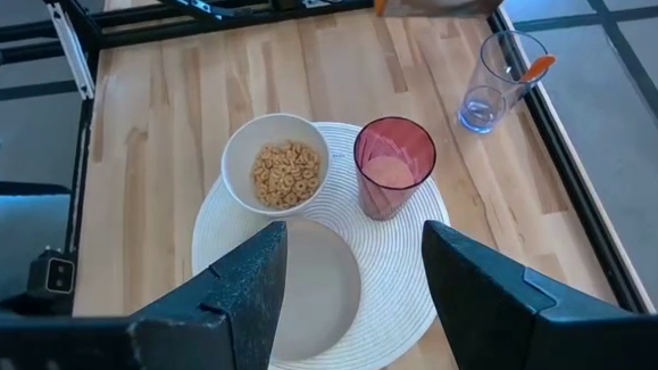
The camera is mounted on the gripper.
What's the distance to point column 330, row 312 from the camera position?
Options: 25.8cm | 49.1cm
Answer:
49.1cm
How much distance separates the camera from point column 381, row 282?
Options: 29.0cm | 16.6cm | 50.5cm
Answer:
50.5cm
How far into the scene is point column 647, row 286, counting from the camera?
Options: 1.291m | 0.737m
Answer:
1.291m
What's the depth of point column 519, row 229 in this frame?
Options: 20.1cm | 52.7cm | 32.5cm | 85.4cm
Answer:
52.7cm
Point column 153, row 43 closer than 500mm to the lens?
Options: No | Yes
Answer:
No
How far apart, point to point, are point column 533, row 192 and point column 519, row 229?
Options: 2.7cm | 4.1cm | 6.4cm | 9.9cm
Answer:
6.4cm
